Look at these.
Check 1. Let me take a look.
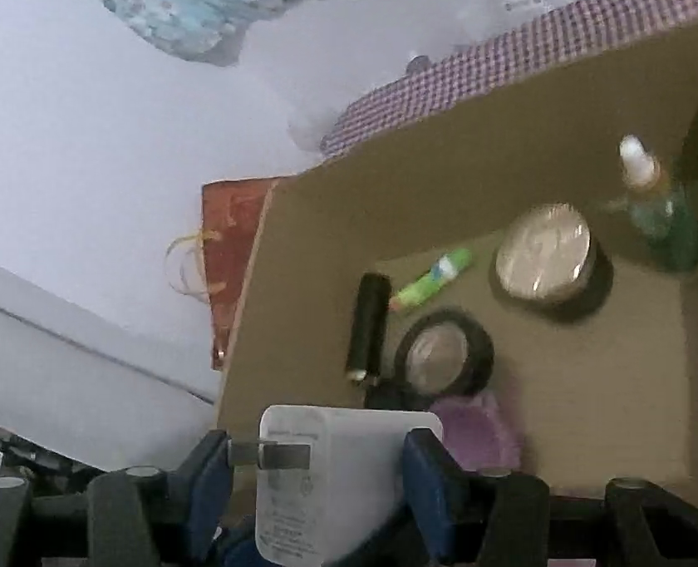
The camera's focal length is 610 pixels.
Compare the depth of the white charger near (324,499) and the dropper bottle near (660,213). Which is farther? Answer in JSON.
{"value": "dropper bottle"}

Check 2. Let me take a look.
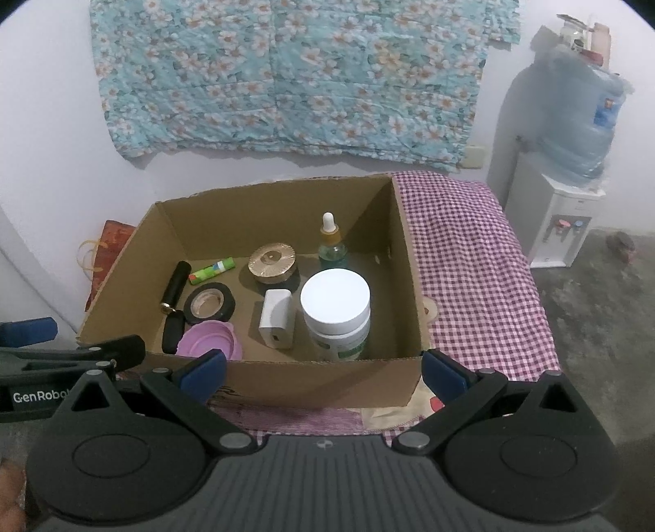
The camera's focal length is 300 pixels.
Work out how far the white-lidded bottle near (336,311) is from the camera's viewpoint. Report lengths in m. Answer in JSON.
{"value_m": 0.211}

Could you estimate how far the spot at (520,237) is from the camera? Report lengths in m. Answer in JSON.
{"value_m": 0.875}

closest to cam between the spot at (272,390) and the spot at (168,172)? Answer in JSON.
{"value": "spot at (272,390)"}

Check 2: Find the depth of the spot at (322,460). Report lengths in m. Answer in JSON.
{"value_m": 0.050}

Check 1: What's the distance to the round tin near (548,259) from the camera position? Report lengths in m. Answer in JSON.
{"value_m": 0.303}

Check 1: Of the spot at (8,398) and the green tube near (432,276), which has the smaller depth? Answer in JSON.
{"value": "green tube near (432,276)"}

